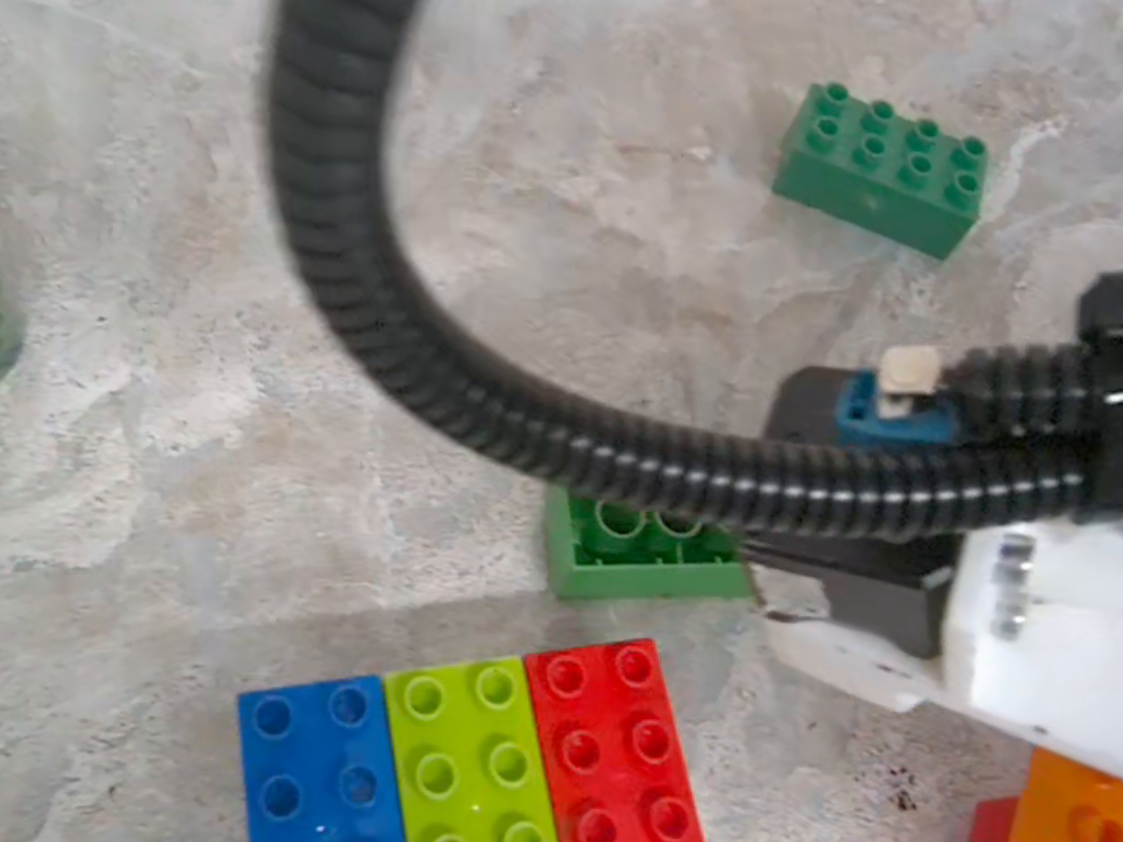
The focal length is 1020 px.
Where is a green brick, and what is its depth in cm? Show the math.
Location: (472, 786)
Edge pixels: (406, 839), (550, 813)
Size in the image = sqrt((550 - 406)^2 + (839 - 813)^2) = 146 px
Actual size ≈ 3.0 cm
Distance = focal length * actual size / size in the image = 1020 * 3.0 / 146 = 21.0 cm
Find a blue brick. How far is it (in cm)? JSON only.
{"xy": [321, 832], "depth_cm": 20.2}
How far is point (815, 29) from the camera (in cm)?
37.9
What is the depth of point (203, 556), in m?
0.264
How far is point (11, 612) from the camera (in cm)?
25.2
